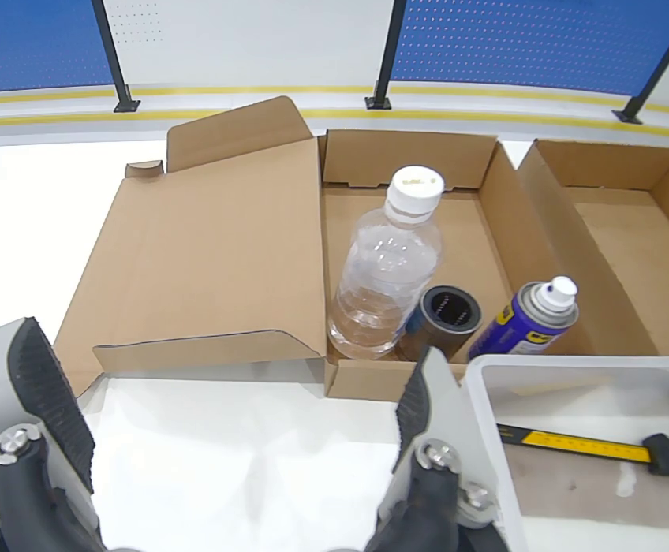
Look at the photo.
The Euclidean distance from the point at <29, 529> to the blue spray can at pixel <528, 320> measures 33.3 centimetres.
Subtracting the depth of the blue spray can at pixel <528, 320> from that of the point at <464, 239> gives 18.3 centimetres.
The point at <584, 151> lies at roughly 55.7 centimetres from the camera.
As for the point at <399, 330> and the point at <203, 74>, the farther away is the point at <203, 74>.
